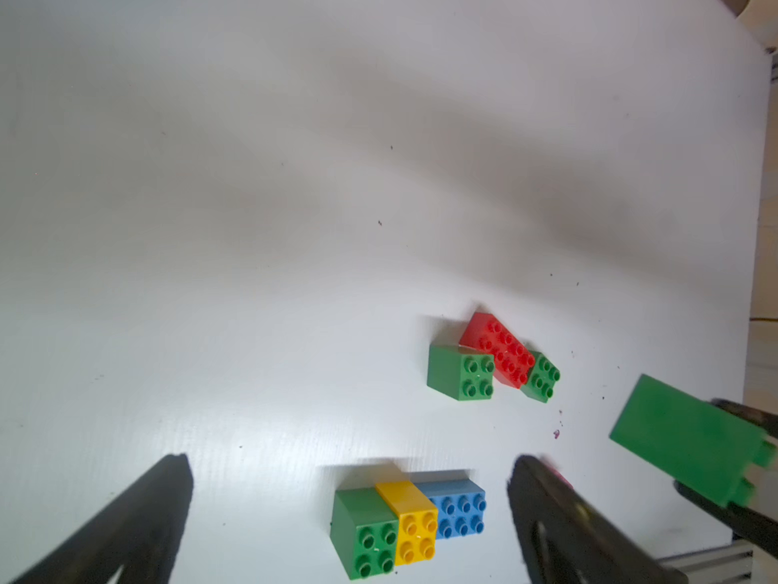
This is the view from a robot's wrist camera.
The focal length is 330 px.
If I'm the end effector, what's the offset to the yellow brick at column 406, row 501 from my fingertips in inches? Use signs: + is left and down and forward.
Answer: [-1.5, 5.6, 3.2]
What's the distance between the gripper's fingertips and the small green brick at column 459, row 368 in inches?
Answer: 6.5
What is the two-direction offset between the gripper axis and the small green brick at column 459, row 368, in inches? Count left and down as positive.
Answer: [-3.1, 2.8]
